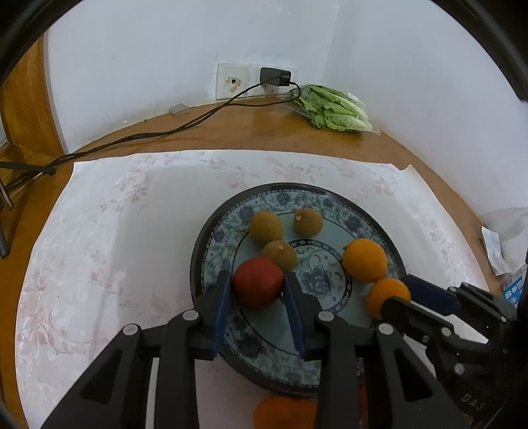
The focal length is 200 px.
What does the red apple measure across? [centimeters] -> 3.1 cm
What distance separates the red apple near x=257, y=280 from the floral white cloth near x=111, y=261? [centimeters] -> 11.6 cm
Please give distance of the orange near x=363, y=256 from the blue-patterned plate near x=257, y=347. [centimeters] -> 9.5 cm
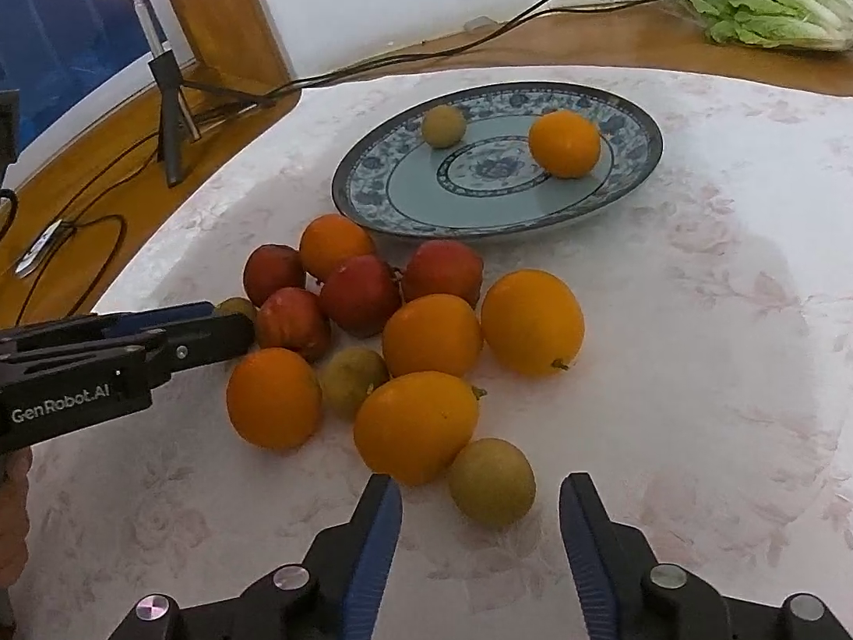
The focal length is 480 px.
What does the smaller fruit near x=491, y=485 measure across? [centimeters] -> 2.5 cm
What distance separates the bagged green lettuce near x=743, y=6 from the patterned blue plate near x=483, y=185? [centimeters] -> 40.1 cm
